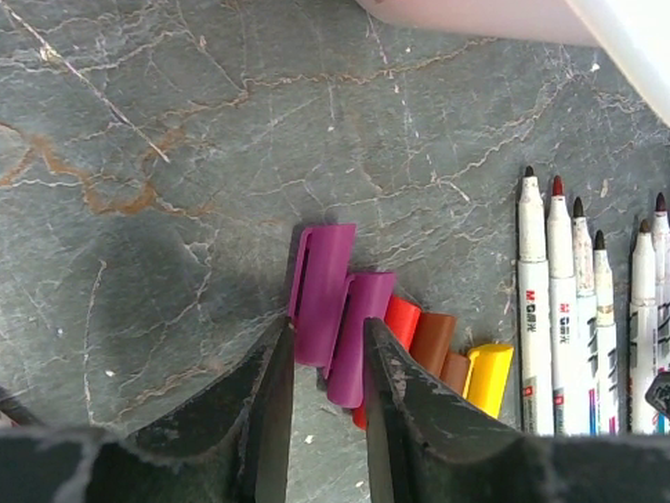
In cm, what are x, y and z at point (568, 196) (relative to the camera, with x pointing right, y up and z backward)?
(8.6, 2.0, -19.8)

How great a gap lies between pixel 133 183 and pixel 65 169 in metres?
0.016

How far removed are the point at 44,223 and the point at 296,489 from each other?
0.105 m

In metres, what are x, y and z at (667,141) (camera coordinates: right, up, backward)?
(0.136, 0.045, -0.218)

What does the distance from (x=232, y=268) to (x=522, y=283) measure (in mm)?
101

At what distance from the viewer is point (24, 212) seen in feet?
0.415

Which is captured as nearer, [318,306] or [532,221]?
[318,306]

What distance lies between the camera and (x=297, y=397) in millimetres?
161

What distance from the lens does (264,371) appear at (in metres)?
0.103

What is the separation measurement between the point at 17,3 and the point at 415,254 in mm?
124

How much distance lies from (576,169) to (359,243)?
9.3 centimetres

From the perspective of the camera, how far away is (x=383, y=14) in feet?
0.466

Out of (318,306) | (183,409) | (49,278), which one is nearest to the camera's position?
(183,409)

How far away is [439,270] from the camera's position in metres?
0.178

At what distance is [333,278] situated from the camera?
151 millimetres

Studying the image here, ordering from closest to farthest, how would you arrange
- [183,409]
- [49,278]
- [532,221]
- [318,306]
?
[183,409], [49,278], [318,306], [532,221]

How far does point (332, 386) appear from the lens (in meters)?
0.159

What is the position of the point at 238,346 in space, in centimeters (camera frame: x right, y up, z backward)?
(-2.7, -2.7, -15.2)

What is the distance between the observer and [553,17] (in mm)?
89

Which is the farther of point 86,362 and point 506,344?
point 506,344

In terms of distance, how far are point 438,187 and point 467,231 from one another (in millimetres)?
19

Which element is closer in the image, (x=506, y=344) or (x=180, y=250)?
(x=180, y=250)

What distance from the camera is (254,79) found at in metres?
0.146
